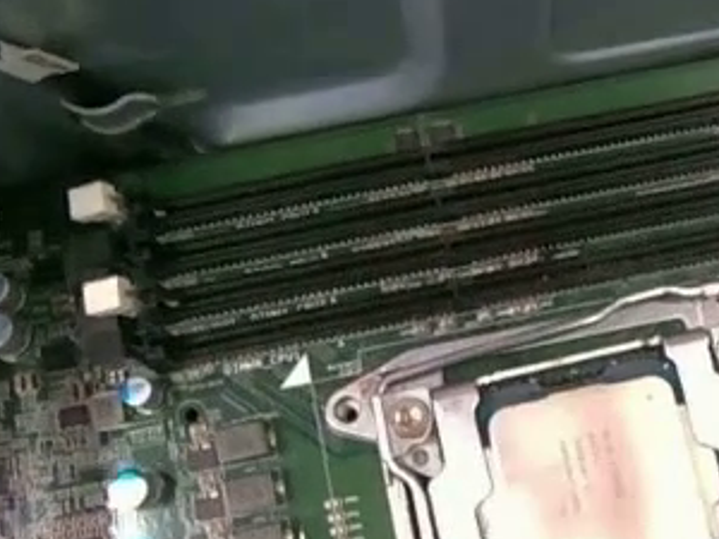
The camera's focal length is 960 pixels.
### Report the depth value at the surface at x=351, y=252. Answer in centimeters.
Around 20.6 cm.

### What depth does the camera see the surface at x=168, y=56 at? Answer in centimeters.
Around 19.0 cm.

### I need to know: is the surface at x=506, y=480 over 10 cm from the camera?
Yes.

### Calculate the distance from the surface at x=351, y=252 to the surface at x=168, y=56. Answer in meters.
Around 0.052 m.

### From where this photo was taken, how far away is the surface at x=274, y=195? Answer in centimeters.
Around 21.1 cm.

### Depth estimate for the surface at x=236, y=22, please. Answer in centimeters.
Around 18.2 cm.

